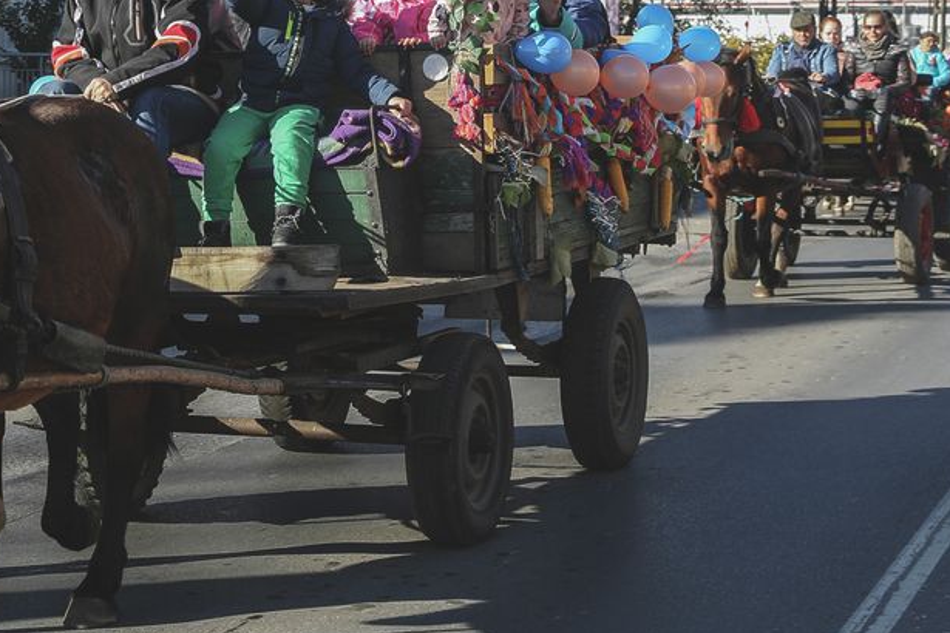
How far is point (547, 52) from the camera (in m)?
7.734
